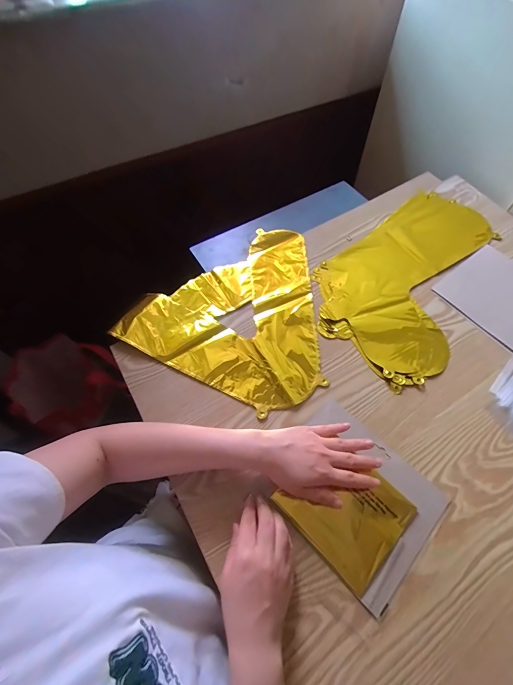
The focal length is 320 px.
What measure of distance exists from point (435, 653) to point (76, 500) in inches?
16.16

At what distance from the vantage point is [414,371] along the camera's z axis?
492 mm

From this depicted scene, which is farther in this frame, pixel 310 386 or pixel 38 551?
pixel 310 386

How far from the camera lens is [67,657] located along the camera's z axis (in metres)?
0.198

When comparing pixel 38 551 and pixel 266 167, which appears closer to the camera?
pixel 38 551

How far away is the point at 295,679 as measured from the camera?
0.331 meters

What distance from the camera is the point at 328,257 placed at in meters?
0.609

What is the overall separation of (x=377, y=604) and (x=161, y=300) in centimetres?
51.1

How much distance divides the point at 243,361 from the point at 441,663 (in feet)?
1.352

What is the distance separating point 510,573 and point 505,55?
98.2cm

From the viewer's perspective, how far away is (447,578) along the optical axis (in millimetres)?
372

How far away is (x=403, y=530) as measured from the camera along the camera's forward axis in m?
0.390

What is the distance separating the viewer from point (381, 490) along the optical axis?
1.338 ft

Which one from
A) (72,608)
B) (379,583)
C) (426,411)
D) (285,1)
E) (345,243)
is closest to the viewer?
(72,608)

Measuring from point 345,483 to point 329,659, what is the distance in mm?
174

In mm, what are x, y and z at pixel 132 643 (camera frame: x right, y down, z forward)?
(-92, 222, 236)

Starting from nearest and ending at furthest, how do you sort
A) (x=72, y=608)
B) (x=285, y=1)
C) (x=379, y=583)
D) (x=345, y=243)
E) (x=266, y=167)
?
(x=72, y=608) → (x=379, y=583) → (x=345, y=243) → (x=285, y=1) → (x=266, y=167)

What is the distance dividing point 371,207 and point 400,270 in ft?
0.574

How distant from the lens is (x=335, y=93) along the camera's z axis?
36.82 inches

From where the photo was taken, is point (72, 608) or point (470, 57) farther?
point (470, 57)

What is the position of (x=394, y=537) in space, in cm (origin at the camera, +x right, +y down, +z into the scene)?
(16.5, 23.3, 38.5)

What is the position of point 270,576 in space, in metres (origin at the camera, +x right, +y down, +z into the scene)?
(0.015, 0.238, 0.326)

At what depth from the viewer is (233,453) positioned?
381mm
